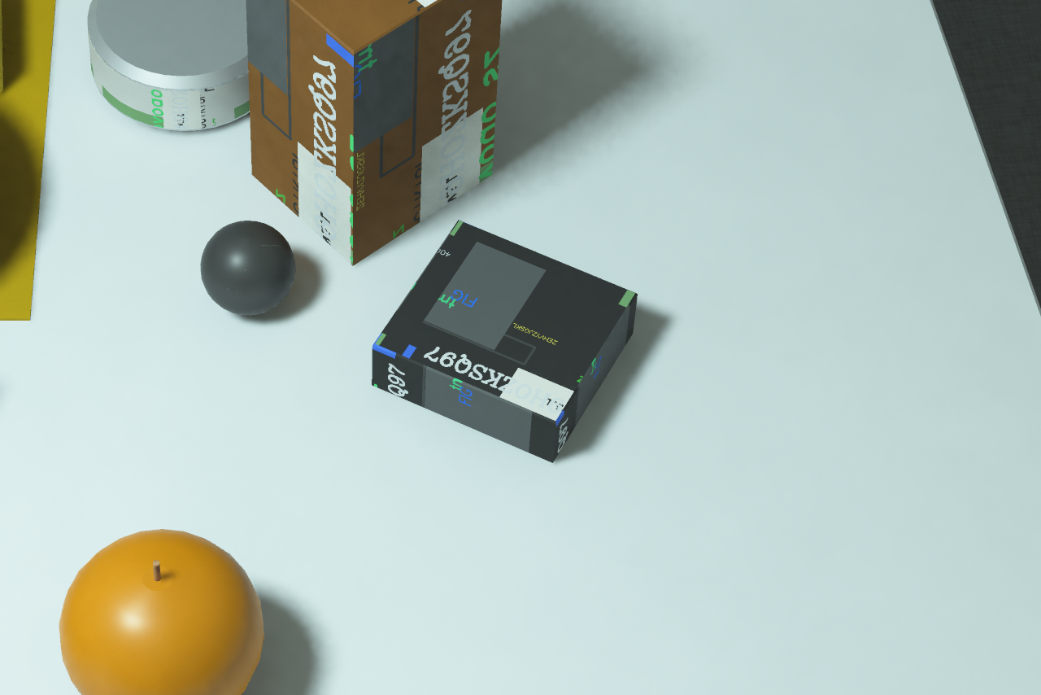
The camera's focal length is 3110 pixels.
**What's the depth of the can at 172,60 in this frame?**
about 1.35 meters

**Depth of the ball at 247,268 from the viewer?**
about 1.28 meters

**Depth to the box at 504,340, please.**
about 1.27 meters

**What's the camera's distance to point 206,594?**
about 1.14 meters

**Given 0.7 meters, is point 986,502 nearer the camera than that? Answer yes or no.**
no

